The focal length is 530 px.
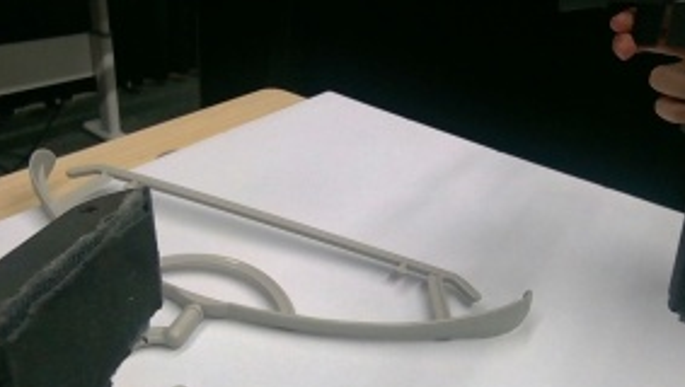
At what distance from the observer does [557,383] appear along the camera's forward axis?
0.336m

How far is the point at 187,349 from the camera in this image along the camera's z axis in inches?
13.10

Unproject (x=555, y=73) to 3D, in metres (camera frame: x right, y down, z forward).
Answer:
(0.427, -0.240, 1.022)

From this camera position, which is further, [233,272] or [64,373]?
[233,272]

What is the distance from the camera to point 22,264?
6.6cm

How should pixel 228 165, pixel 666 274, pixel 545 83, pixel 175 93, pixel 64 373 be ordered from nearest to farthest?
pixel 64 373 → pixel 666 274 → pixel 228 165 → pixel 545 83 → pixel 175 93

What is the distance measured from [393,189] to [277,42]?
1.082m

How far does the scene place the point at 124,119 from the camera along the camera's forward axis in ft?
7.059

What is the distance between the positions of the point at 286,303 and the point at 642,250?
33.3cm

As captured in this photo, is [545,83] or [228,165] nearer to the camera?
[228,165]

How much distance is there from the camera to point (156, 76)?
98.11 inches

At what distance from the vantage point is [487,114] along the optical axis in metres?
1.137

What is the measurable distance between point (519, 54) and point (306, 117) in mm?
611

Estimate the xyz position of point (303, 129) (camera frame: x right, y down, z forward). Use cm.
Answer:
(-4.5, -7.5, 61.6)

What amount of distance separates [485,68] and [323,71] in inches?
18.62

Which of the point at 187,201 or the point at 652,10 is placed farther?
the point at 187,201

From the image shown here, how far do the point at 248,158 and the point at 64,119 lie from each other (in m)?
1.850

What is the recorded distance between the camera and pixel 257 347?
0.339 m

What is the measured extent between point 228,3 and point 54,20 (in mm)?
876

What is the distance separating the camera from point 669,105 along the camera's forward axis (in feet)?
1.212

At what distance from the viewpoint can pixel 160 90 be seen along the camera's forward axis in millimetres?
2448

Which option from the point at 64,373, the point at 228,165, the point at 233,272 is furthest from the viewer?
the point at 228,165

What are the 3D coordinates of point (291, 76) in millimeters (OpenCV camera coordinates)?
(-143, -334, 1491)
